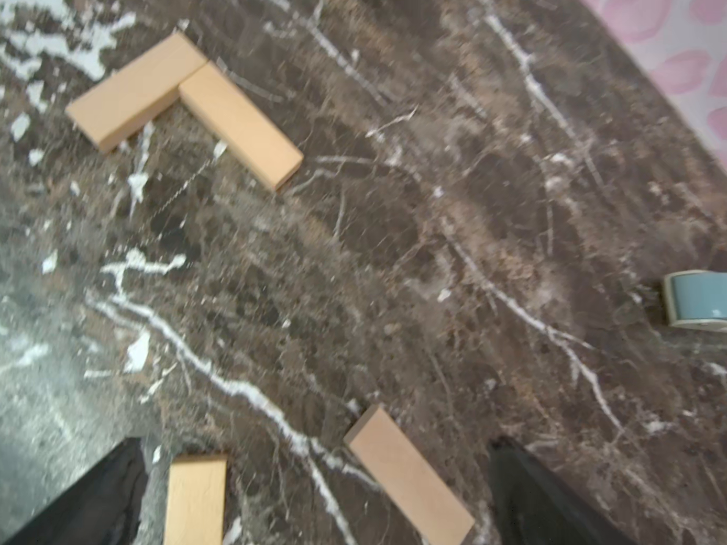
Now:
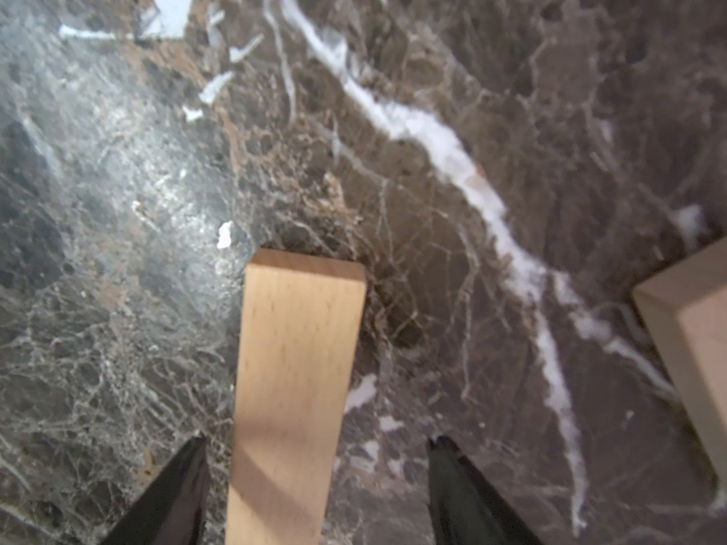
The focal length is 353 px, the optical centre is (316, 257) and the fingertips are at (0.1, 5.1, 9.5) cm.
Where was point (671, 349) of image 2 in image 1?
[361, 463]
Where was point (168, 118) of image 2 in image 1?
[132, 403]
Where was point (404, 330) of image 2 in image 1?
[250, 485]
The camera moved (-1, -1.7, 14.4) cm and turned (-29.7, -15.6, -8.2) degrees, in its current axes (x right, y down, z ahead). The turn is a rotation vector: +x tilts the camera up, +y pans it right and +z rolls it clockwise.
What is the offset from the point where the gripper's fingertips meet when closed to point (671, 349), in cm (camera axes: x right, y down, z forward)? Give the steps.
In image 1: (361, 463)
Lens distortion: small
With the camera's turn undone = (361, 463) rotated by (29.7, 15.6, 8.2) degrees = (436, 276)
Disparity in x = 436 - 671 = -235 px
Pixels from centre = 436 - 316 = 120 px
Depth = (focal length * move right - pixels from centre * move ahead) / disparity = (353 * (-1) - 120 * 14.4) / (-235) = (-353 - 1728) / (-235) = -2081 / (-235) = 8.9 cm
Right of the camera = (x - centre x) * depth / focal length = (671 - 316) * 8.9 / 353 = 9.0 cm
Down from the camera = (y - centre y) * depth / focal length = (349 - 257) * 8.9 / 353 = 2.3 cm
From the fingertips = (right, down, depth) - fingertips = (9.0, 2.3, 8.9) - (0.1, 5.1, 9.5) = (8.9, -2.8, -0.6) cm
Between the fingers? no
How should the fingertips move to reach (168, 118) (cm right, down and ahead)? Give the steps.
In image 1: (132, 403)
Lens distortion: small
With the camera's turn undone = (132, 403) rotated by (29.7, 15.6, 8.2) degrees = (245, 190)
Disparity in x = 245 - 168 = 77 px
Pixels from centre = 245 - 316 = -71 px
Depth = (focal length * move right - pixels from centre * move ahead) / disparity = (353 * (-1) - (-71) * 14.4) / 77 = (-353 - (-1022.4)) / 77 = 669.4 / 77 = 8.7 cm
Right of the camera: about -3.6 cm
Down from the camera: about -3.2 cm
From the fingertips = (right, down, depth) - fingertips = (-3.6, -3.2, 8.7) - (0.1, 5.1, 9.5) = (-3.7, -8.3, -0.8) cm
Between the fingers? no
